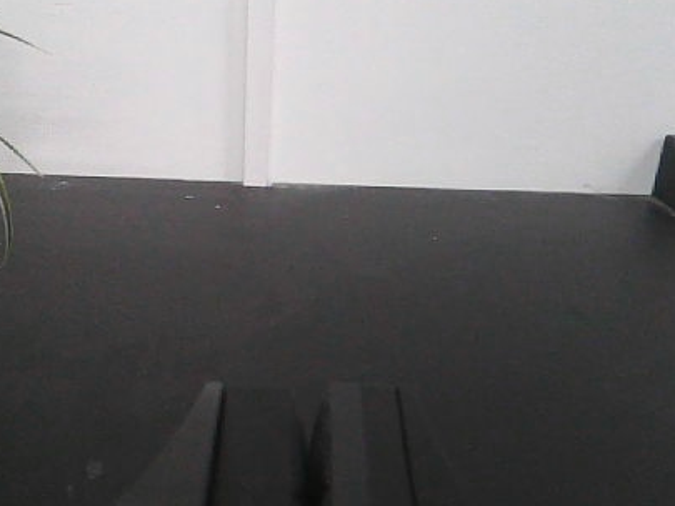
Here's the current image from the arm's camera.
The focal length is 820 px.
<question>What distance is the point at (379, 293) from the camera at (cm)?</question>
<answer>About 61.5 cm.</answer>
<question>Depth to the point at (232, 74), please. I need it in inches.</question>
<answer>About 32.0 in.</answer>
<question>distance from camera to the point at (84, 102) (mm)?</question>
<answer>About 808 mm.</answer>
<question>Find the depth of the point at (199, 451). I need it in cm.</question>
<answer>About 10.0 cm.</answer>
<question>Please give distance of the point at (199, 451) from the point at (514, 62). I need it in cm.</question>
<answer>About 79.3 cm.</answer>
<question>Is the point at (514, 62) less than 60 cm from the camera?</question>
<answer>No.</answer>
